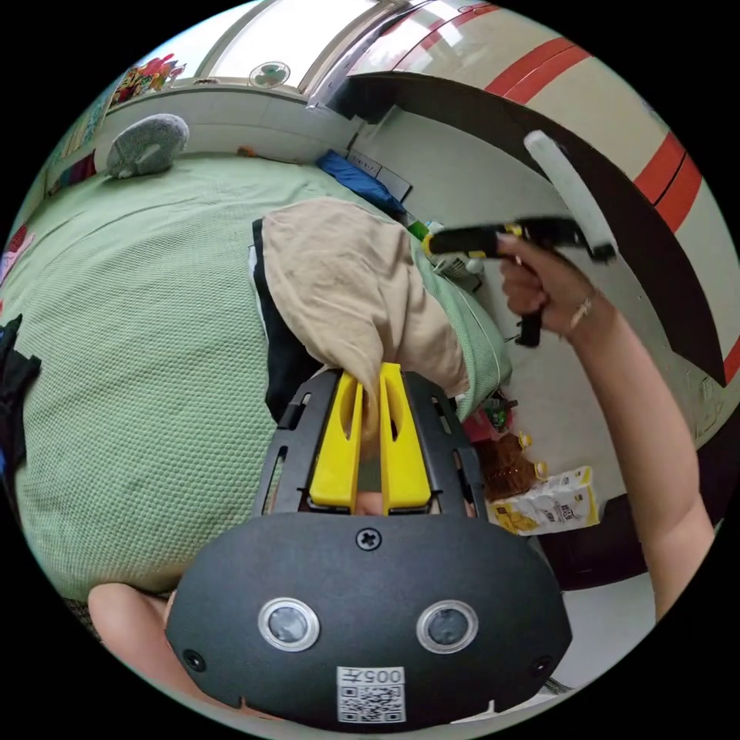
Q: What's the range from the camera to the spot at pixel column 518, row 475, in cm? Round it. Digits only.
A: 82
Q: For this image, determine the depth of the spot at pixel column 489, row 202. (in cm) Round it. Digits only.
A: 65
Q: Depth to the spot at pixel column 443, row 210, please. (in cm) Round it. Digits only.
A: 81
Q: depth from camera for the spot at pixel column 528, row 424
(in cm) Round it. Digits only.
A: 81
Q: distance camera the spot at pixel column 421, row 534
(in cm) Round it. Digits only.
A: 5
Q: the spot at pixel column 531, row 526 or the spot at pixel column 250, row 338 nearer to camera
A: spot at pixel column 250, row 338
